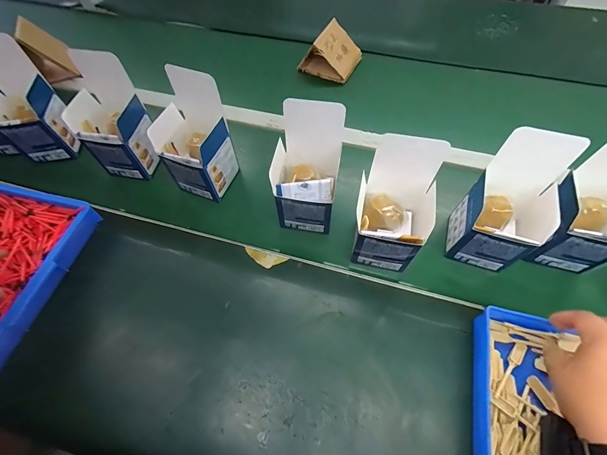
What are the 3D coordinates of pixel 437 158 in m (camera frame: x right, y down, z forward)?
(0.156, -0.080, 0.350)

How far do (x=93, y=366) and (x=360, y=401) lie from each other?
1.168 ft

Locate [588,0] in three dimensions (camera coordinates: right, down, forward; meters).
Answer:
(1.432, -1.140, 1.512)

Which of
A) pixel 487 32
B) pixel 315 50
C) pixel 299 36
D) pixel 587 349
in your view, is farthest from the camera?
pixel 299 36

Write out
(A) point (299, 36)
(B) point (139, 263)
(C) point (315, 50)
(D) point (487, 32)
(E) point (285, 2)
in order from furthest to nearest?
1. (A) point (299, 36)
2. (E) point (285, 2)
3. (D) point (487, 32)
4. (C) point (315, 50)
5. (B) point (139, 263)

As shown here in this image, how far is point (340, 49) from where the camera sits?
0.653m

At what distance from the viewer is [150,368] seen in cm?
41.6

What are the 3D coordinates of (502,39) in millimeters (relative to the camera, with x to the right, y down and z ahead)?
(488, -462, 740)

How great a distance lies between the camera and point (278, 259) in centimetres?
46.1

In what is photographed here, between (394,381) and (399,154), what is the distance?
27.8cm

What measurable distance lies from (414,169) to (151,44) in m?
0.775

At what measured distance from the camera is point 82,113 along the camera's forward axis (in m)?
0.481

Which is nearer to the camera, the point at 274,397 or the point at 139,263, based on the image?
the point at 274,397

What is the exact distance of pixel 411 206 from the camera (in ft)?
1.428

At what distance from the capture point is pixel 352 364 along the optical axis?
385 mm

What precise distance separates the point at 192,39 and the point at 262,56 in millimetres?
267

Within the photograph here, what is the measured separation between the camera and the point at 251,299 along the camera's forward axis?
0.450 metres

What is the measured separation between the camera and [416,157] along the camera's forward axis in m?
0.359

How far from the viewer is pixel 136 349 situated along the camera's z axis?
1.402ft

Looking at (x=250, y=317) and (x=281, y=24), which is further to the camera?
(x=281, y=24)

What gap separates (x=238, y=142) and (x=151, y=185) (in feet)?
0.601

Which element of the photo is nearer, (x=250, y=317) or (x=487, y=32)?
(x=250, y=317)

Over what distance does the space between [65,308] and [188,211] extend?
0.226 metres
